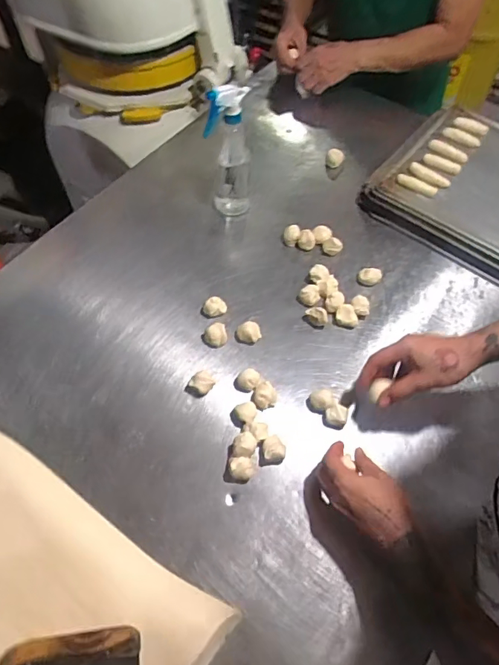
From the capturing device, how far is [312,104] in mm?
1119

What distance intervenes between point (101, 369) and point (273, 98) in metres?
0.79

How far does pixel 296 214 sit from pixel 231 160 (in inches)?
6.94

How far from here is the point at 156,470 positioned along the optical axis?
0.66 m

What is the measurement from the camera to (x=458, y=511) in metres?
0.63

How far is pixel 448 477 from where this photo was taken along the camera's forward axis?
2.183 feet

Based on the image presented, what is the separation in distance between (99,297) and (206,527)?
409 mm

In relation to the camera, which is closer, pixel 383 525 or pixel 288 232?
pixel 383 525

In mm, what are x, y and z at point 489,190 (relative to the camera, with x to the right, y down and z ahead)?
(425, -251, 837)

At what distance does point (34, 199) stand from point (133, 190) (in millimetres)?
1161

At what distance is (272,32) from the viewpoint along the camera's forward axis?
2061 millimetres

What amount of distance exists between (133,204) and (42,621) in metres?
0.69

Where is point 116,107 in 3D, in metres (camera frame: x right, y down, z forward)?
(-0.309, -0.526, 1.101)

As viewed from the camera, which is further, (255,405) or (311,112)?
(311,112)

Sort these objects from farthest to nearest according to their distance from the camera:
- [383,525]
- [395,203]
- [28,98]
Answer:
[28,98], [395,203], [383,525]

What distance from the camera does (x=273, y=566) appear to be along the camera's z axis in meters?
0.60

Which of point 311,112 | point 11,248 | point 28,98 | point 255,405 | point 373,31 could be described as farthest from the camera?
point 11,248

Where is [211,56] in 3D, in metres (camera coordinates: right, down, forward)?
(-0.088, -0.632, 1.082)

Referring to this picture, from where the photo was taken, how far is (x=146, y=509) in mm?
626

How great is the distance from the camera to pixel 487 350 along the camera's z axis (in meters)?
0.56

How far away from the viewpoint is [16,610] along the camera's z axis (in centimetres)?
54.2

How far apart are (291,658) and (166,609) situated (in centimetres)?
15.6

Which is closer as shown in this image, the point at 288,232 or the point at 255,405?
the point at 255,405
